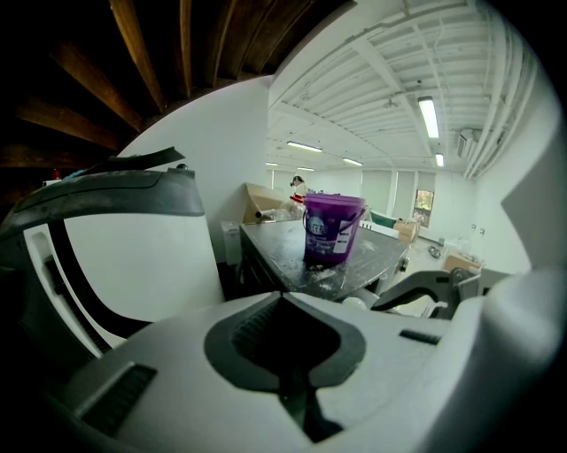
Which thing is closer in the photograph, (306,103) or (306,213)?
(306,213)

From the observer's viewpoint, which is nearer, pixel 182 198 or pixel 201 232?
pixel 182 198

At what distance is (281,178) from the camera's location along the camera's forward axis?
21.530 feet

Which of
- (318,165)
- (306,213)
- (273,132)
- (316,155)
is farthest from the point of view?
(318,165)

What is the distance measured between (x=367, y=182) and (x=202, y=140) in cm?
609.5

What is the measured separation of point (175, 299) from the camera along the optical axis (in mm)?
204

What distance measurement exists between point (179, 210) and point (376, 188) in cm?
639.8

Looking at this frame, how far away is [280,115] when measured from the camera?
7.098ft

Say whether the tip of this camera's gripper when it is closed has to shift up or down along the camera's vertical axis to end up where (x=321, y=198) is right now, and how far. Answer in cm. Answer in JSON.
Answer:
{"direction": "up", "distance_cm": 11.6}

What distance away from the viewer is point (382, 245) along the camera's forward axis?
42.1 centimetres

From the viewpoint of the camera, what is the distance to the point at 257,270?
0.389 metres

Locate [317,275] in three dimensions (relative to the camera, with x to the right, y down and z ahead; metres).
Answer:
(0.077, 0.104, 0.266)

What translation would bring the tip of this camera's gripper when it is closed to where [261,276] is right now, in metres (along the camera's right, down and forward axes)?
(-0.061, 0.085, 0.243)

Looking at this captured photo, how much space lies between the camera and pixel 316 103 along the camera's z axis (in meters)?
1.781

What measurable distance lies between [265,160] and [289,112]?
1326mm

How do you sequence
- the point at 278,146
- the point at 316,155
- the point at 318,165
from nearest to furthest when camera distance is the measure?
the point at 278,146 < the point at 316,155 < the point at 318,165

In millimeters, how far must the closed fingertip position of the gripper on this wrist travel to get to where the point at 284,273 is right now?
168

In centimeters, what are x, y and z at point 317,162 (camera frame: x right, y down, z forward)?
(159.2, -280.7, 539.9)

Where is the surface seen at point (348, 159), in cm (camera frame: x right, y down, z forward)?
(250.9, -249.0, 436.4)

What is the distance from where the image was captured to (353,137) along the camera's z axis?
2838 millimetres

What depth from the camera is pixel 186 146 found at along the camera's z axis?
101.1cm

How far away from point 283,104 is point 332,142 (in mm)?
2168

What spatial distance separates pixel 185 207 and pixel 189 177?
0.363 ft

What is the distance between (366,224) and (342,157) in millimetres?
3156

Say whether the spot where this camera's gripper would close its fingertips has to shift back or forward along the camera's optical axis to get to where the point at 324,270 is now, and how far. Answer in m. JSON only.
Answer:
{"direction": "forward", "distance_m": 0.176}

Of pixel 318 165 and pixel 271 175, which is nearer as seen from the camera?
pixel 318 165

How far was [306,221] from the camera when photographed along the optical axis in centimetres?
35.0
